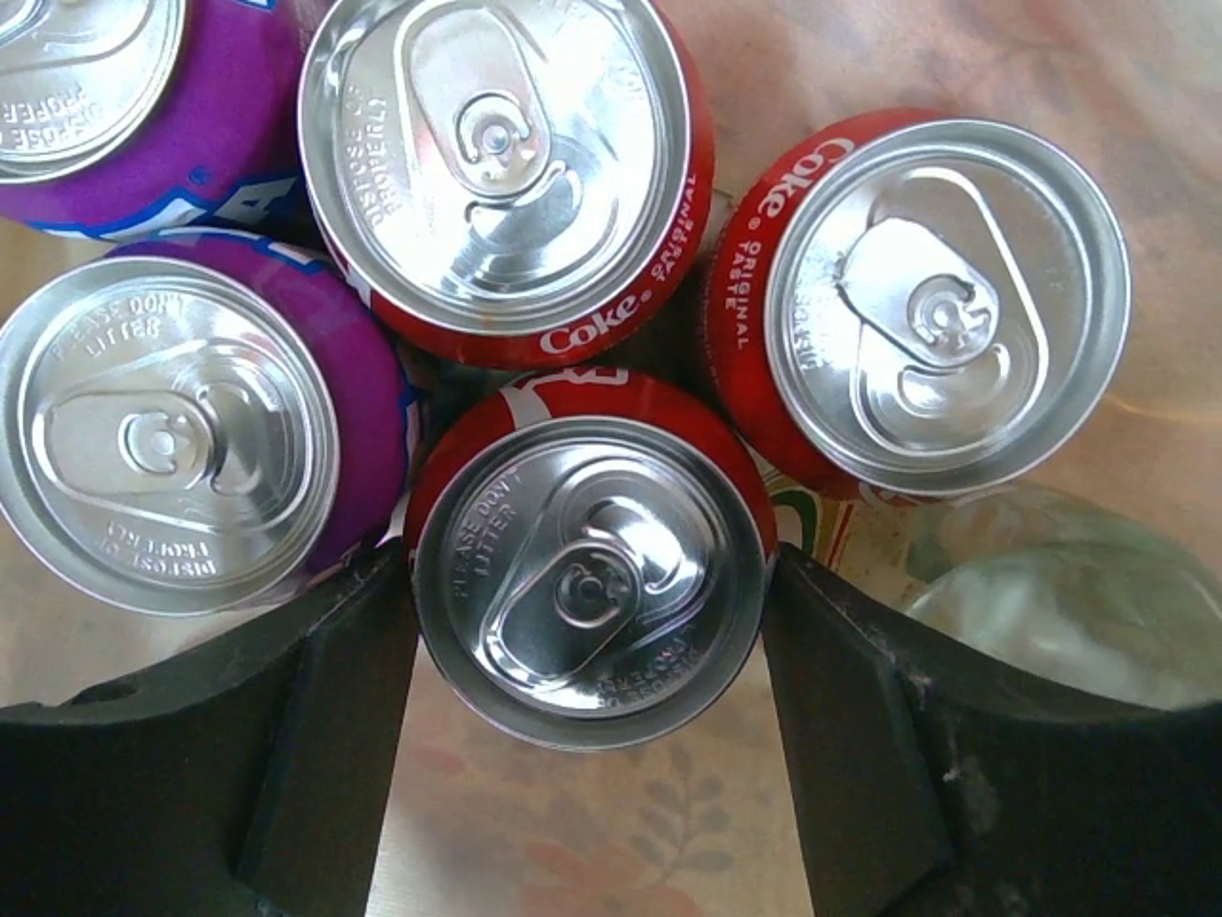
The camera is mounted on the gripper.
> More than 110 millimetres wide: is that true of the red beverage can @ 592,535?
Nope.
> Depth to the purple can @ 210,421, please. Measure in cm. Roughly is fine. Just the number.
11
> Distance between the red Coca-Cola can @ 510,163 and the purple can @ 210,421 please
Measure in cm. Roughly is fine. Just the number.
6
